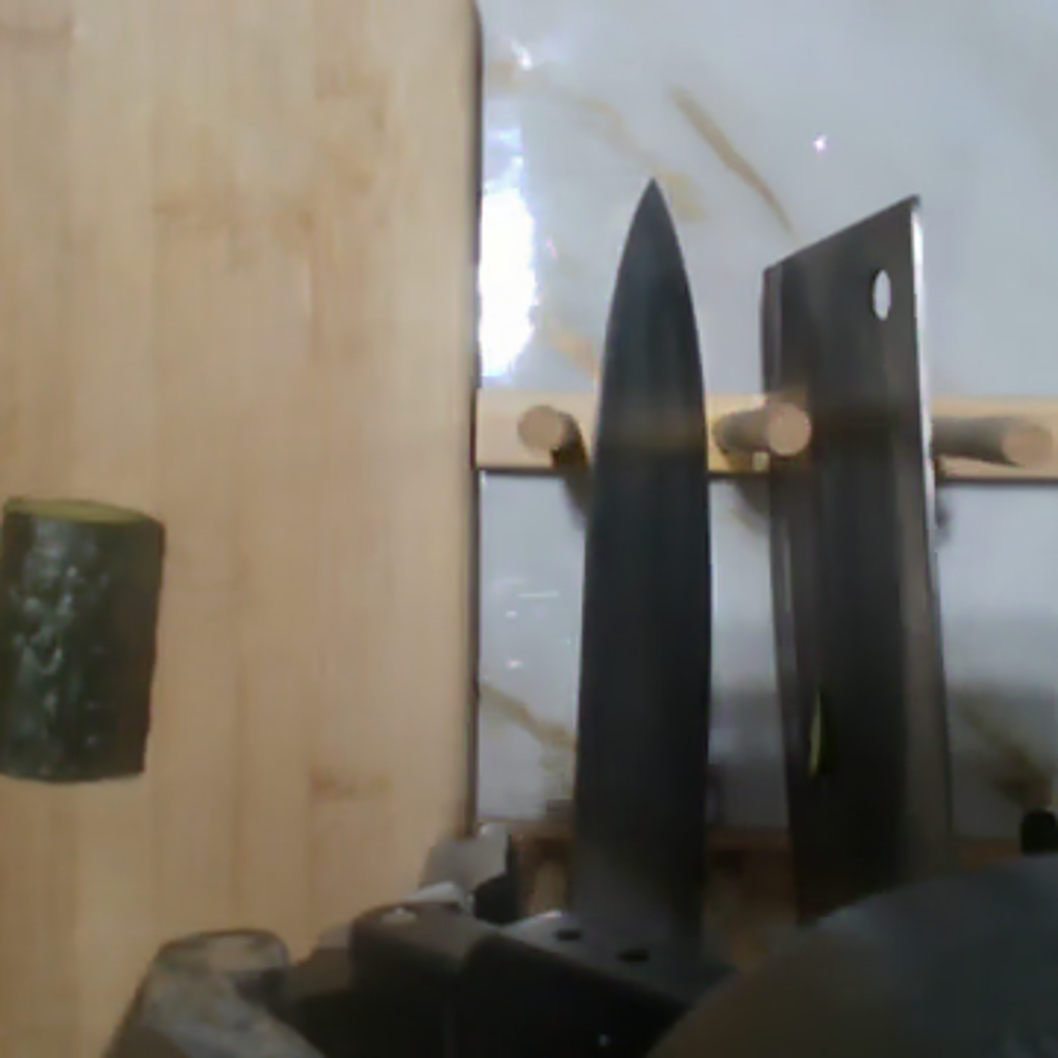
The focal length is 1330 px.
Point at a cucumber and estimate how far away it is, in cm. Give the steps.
Pixel: (63, 706)
Opposite edges: (58, 779), (82, 503)
Size in pixels = sqrt((82 - 58)**2 + (779 - 503)**2) = 277 px
Real size ~ 6.4 cm
Distance = focal length * real size / size in pixels = 1330 * 6.4 / 277 = 30.7 cm
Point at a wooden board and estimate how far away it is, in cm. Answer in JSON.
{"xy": [13, 245], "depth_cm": 33.2}
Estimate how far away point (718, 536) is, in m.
0.345
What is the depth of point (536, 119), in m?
0.343
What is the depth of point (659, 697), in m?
0.316
